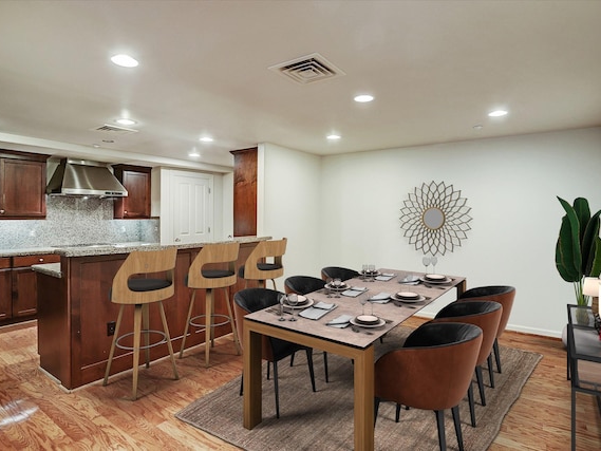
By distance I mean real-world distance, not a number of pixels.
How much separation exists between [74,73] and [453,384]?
3.05 m

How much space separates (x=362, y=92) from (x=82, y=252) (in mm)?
2577

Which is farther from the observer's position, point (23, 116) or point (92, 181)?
point (92, 181)

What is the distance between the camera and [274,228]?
5012mm

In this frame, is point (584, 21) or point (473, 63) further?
point (473, 63)

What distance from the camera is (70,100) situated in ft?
9.98

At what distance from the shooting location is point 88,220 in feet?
19.3

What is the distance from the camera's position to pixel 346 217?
5.81m

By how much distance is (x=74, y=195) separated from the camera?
5592mm

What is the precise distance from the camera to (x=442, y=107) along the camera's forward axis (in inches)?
130

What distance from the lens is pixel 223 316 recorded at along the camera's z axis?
12.3 feet

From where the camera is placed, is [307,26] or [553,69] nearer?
[307,26]

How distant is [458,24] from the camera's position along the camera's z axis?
1.87m

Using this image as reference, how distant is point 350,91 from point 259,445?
2.57 meters

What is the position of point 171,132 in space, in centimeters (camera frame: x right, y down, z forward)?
(-151, -109, 421)

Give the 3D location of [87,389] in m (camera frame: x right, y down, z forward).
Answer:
(-1.74, 1.34, 2.93)

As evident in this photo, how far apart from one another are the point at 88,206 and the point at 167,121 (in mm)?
3097

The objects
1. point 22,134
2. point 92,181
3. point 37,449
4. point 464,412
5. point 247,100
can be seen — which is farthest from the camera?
point 92,181

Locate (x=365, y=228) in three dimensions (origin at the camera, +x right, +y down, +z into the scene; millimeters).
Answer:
(1019, 49, 5640)

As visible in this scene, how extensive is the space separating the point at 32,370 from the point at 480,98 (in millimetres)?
4647

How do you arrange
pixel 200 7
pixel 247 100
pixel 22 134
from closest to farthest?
pixel 200 7
pixel 247 100
pixel 22 134

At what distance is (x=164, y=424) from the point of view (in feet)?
8.01

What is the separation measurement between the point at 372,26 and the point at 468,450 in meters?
2.48
